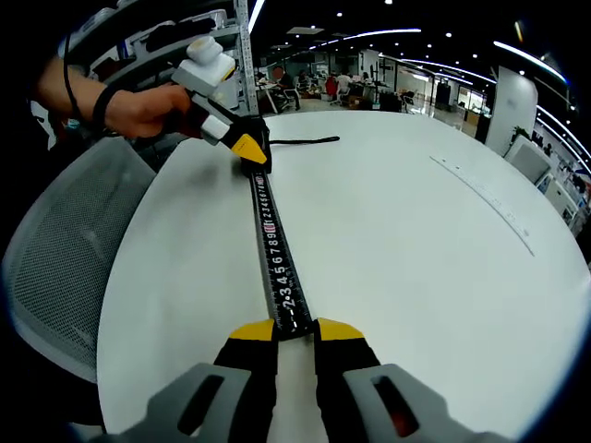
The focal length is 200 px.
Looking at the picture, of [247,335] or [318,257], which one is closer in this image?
[247,335]

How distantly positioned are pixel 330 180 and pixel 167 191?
0.27m

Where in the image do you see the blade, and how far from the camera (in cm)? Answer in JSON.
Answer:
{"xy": [273, 249], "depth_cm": 16.3}

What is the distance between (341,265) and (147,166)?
1.498 ft

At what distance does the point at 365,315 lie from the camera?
13.1 centimetres

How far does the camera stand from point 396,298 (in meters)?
0.14

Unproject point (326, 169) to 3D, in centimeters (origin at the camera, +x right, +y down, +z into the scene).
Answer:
(4.3, -8.9, 28.7)

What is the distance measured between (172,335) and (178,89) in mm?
262

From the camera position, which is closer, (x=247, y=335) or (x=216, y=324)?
(x=247, y=335)

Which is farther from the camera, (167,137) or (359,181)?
(167,137)

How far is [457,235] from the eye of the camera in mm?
177

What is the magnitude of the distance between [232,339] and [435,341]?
144 millimetres

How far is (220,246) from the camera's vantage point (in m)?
0.19

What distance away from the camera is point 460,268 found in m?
0.15

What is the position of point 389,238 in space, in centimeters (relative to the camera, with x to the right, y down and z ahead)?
(9.2, 1.1, 18.3)

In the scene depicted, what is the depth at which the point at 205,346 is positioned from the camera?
116mm

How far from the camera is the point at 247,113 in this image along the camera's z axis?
3.166 feet

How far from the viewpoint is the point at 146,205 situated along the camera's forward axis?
262 millimetres
